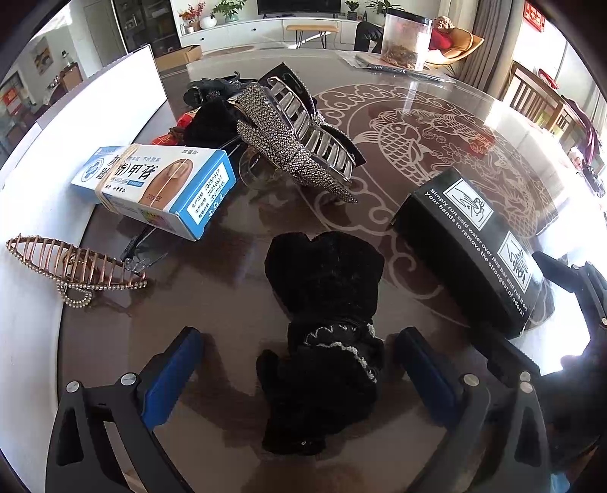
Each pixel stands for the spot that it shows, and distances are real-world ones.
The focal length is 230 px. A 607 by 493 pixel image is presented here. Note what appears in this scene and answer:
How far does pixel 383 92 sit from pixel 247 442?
1.224ft

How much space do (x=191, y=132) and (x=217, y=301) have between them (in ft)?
0.403

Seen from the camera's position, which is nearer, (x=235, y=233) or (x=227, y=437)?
(x=227, y=437)

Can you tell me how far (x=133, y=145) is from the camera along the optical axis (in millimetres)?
112

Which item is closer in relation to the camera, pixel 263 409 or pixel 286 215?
pixel 263 409

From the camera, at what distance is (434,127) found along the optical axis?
0.199 metres

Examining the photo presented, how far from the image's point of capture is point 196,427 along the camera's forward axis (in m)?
0.095

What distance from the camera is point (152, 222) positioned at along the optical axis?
0.102 m

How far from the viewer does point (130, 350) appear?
11.1 centimetres

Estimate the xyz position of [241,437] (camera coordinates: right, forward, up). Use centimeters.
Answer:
(-2.9, 9.4, -9.0)

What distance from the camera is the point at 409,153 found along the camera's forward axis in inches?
6.90

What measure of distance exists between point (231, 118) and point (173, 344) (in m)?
0.146

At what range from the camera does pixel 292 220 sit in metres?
0.145

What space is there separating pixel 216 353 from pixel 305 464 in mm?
77

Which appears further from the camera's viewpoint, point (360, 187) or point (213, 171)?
point (360, 187)

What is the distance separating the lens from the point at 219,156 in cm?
9.8

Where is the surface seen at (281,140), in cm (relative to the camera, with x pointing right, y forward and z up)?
(-0.8, 10.6, 6.2)
